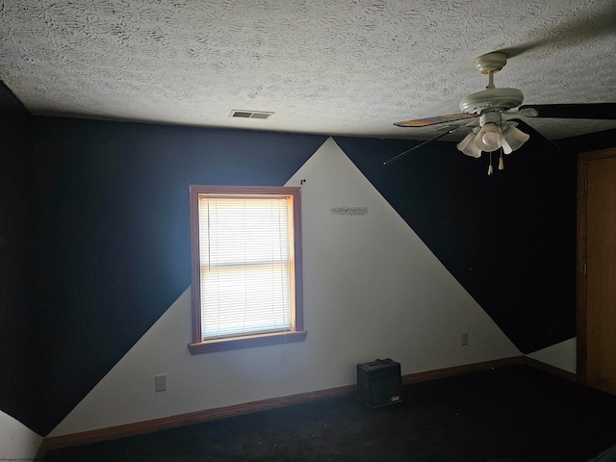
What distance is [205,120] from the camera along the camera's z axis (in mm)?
3094

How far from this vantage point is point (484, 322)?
14.3 feet

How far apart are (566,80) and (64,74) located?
2620 millimetres

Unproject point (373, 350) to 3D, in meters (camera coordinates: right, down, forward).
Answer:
(0.62, 1.12, 3.89)

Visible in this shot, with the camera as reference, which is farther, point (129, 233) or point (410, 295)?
point (410, 295)

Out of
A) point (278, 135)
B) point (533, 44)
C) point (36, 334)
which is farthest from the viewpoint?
point (278, 135)

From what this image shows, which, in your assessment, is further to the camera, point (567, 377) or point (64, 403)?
point (567, 377)

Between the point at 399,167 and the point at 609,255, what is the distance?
206 centimetres

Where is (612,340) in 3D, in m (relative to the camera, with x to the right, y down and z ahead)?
(2.75, 0.99, 3.76)

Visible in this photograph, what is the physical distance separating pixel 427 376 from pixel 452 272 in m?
1.06

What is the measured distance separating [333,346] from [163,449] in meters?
1.57

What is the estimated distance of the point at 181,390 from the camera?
128 inches

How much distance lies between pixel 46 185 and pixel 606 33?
3.29 meters

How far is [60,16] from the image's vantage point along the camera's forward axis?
4.76ft

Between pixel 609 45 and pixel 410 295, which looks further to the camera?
pixel 410 295

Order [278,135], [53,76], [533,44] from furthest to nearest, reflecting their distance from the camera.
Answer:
[278,135]
[53,76]
[533,44]

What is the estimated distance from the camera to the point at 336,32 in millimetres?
1611

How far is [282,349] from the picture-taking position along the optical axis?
3.55 m

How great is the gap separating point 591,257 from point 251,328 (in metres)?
3.26

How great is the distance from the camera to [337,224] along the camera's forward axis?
148 inches

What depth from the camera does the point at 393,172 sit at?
13.0 ft

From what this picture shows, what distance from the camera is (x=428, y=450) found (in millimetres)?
2850

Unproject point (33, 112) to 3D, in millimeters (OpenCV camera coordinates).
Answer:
(-1815, -785, 2752)
